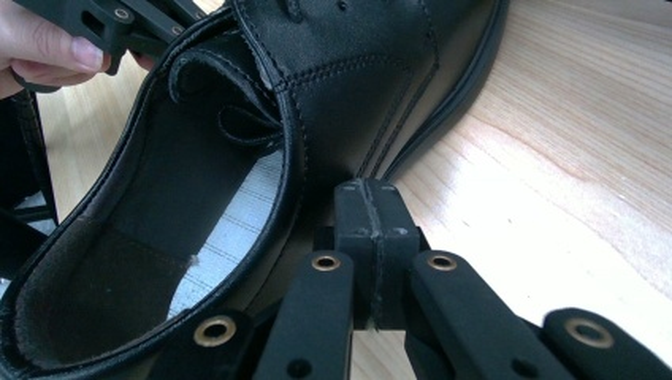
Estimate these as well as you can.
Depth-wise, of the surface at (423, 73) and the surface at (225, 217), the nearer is the surface at (423, 73).
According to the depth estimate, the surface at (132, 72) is 11.9 inches from the camera.
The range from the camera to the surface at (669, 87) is 5.7 inches.
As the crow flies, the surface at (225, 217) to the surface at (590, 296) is 6.8 inches.
